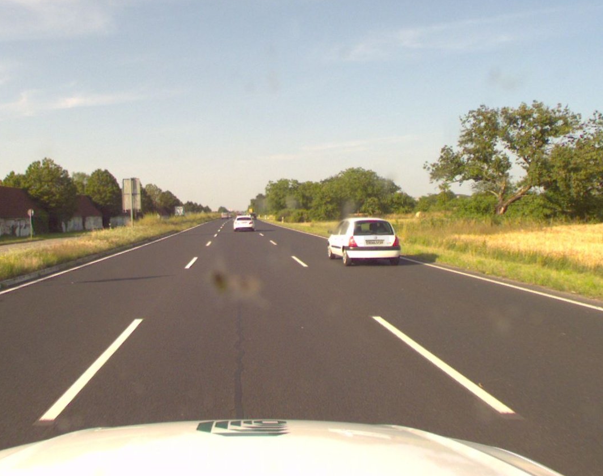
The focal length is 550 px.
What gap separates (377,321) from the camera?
799 cm

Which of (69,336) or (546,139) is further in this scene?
(546,139)

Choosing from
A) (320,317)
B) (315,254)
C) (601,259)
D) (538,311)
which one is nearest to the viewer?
(320,317)

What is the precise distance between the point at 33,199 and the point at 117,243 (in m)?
56.9

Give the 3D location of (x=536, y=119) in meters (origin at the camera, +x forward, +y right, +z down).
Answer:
(36.84, 14.60, -7.52)

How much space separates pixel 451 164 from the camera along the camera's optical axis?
134ft

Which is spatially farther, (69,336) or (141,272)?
(141,272)

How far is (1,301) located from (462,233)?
2495cm

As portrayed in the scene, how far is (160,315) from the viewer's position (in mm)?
8368

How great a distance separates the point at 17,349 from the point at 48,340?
479mm

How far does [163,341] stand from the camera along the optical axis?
21.8 feet

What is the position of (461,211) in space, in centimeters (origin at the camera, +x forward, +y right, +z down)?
(4134, 1108, -196)

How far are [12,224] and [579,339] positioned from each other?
223 ft

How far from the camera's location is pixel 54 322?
7835 mm

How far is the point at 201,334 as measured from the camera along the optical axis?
23.3 feet

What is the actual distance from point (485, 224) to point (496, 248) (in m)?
11.7

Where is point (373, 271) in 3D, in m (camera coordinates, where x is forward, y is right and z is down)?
(15.01, 1.77, 0.85)

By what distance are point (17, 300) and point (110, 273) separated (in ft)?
15.4

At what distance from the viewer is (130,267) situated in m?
16.3

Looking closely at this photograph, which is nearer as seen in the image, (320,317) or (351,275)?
(320,317)

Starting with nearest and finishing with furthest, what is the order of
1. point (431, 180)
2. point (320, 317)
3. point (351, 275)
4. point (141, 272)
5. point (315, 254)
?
point (320, 317)
point (351, 275)
point (141, 272)
point (315, 254)
point (431, 180)

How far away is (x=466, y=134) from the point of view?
4184 centimetres

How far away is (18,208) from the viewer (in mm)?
66095
